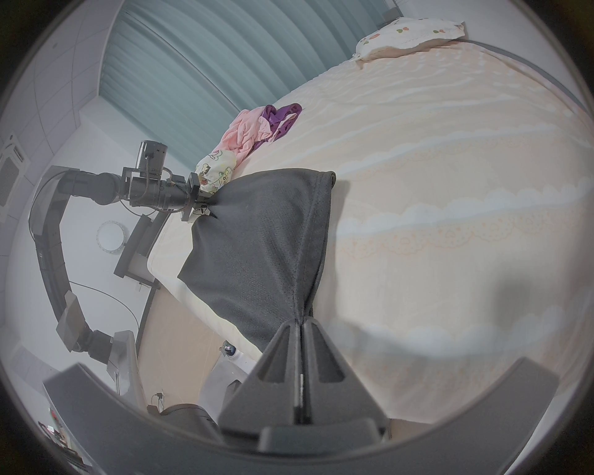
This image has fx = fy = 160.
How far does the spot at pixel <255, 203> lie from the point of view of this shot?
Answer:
17.2 centimetres
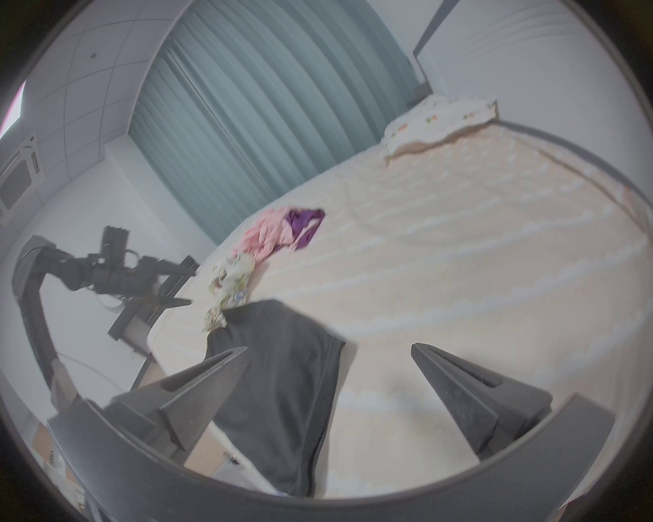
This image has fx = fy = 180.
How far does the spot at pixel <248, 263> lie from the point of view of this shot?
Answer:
43.4 centimetres
